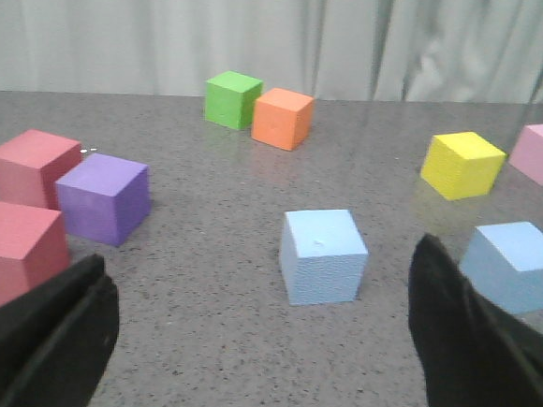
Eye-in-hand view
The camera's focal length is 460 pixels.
- Compute the depth difference, the spot at x=232, y=165 minus the spot at x=137, y=300. (Unit: centimetres) Round it.
- 19 cm
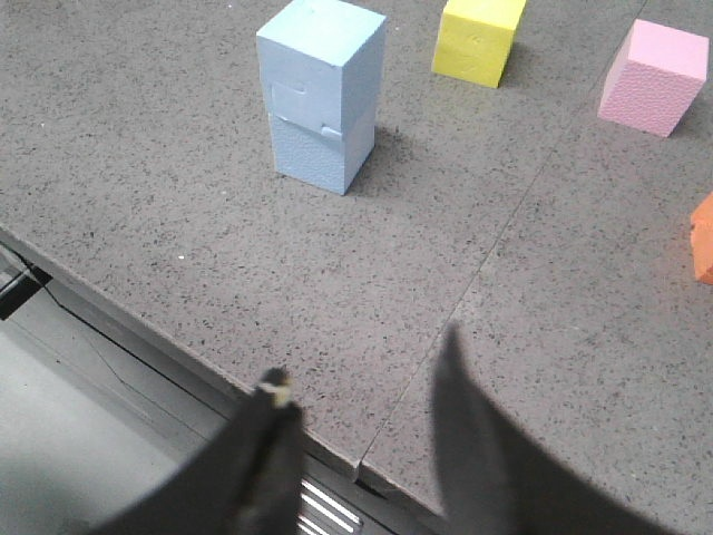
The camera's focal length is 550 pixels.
- Compute the depth difference, the spot at x=458, y=100 minus the spot at x=115, y=241. (Unit: centimetres) Round it.
- 10 cm
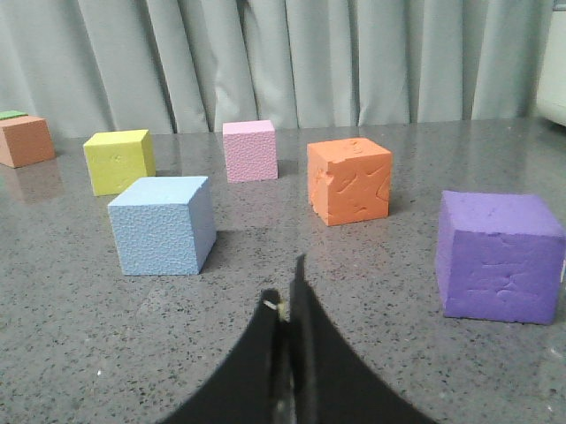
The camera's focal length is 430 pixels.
- Compute the depth difference, the spot at x=372, y=27 minus the spot at x=116, y=205. (Unit: centimetres) Round it.
- 37 cm
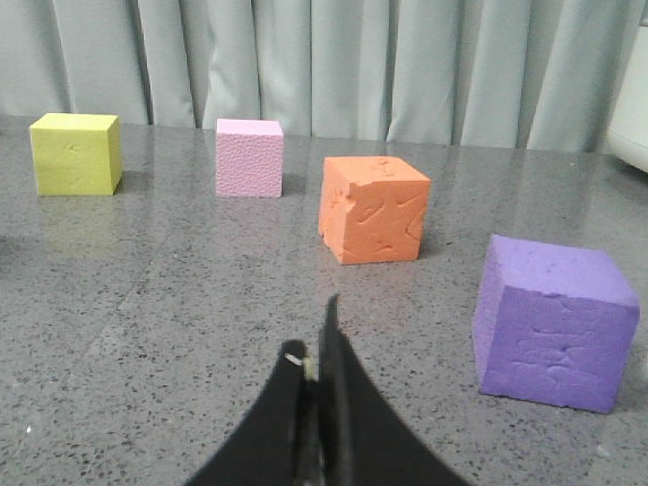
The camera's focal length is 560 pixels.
- Compute the depth difference, the spot at x=421, y=10 minus the spot at x=330, y=385. (Unit: centimetres) Round it.
- 59 cm
